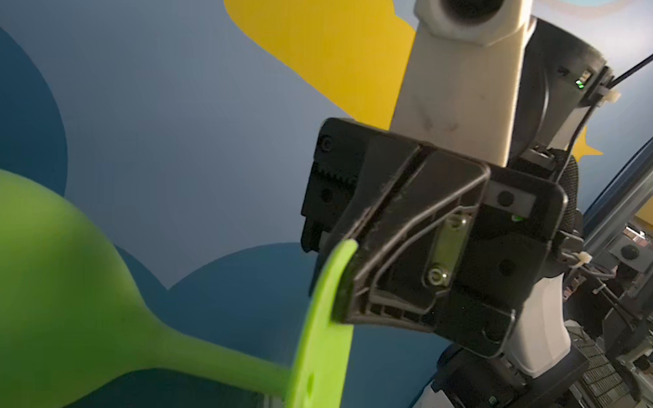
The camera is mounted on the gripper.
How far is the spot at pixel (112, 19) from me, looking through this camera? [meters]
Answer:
Around 0.60 meters
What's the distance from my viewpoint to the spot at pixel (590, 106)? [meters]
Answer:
Around 0.24 meters
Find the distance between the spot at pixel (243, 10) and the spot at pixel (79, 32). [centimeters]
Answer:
Around 24 centimeters
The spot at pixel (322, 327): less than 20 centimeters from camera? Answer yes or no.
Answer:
Yes
